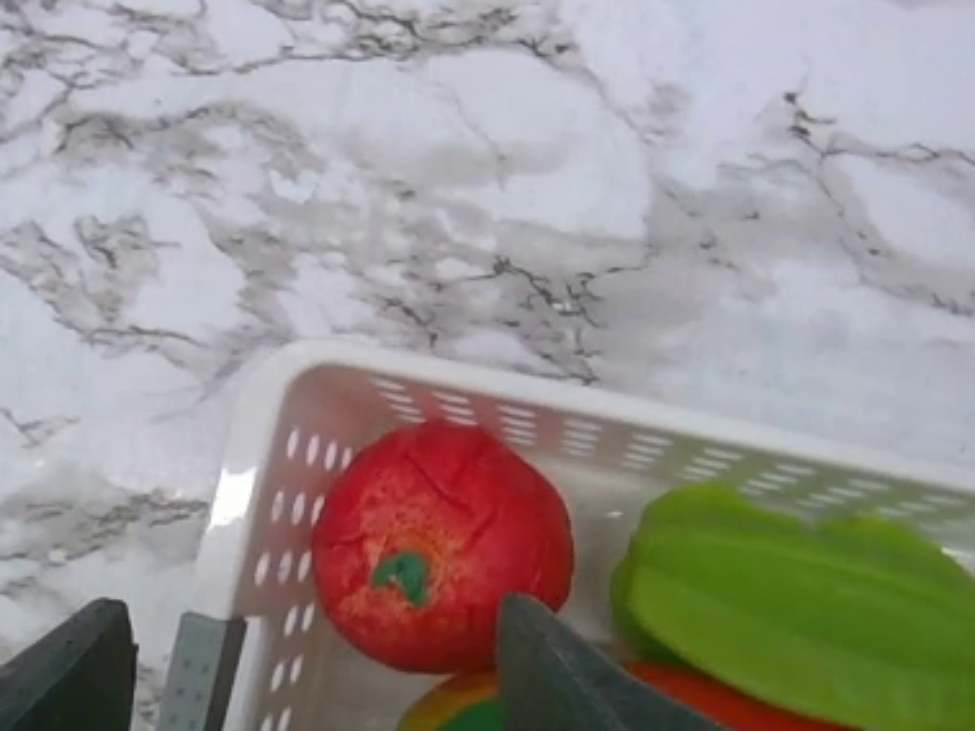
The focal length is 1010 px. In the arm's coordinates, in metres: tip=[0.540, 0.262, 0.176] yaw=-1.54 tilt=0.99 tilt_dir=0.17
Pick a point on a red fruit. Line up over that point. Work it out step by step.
Red fruit: pixel (438, 523)
Going straight down, the gripper lands at: (400, 607)
Gap right in the picture ≈ 0.010 m
Gap up in the picture ≈ 0.019 m
Picture right, in the arm's axes = (cos(yaw), sin(yaw)) = (cos(-1.54), sin(-1.54)) = (0.031, -1.000)
Picture up, in the arm's axes = (-sin(yaw), cos(yaw)) = (1.000, 0.031)
Move = gap right × picture right + gap up × picture up = 0.010 × (0.031, -1.000) + 0.019 × (1.000, 0.031) = (0.019, -0.009) m
New position = tip + move = (0.540, 0.262) + (0.019, -0.009) = (0.559, 0.253) m
Distance to move = √(0.019² + (-0.009)²) = 0.021 m
Already lined up (within 0.02 m)? 0.021 ≥ 0.02, so no
